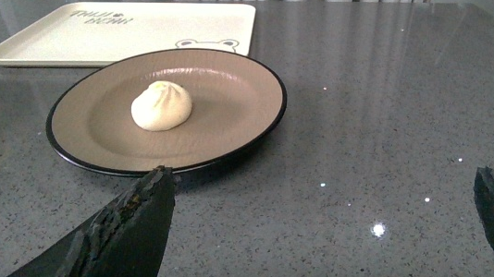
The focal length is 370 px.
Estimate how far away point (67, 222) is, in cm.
28.9
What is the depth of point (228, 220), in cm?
29.4
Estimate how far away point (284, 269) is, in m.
0.258
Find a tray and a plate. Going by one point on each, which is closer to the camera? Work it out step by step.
Tray: pixel (80, 34), depth ≈ 62.8 cm
Plate: pixel (237, 94), depth ≈ 41.1 cm
Depths: 41.1 < 62.8
Closer: plate
